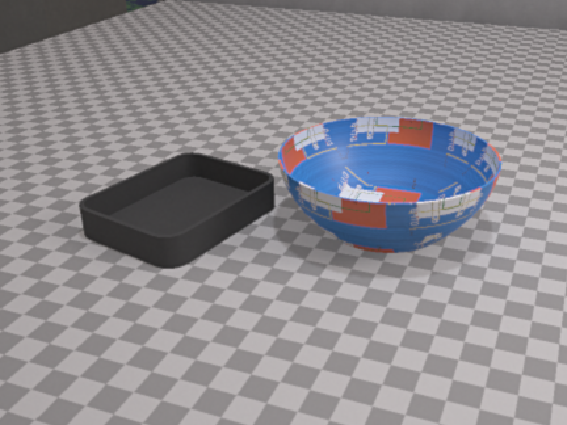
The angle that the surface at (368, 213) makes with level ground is 77°.
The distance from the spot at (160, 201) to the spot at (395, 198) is 20.4 centimetres.
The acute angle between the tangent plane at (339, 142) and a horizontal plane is 67°.
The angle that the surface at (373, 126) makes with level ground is 78°.
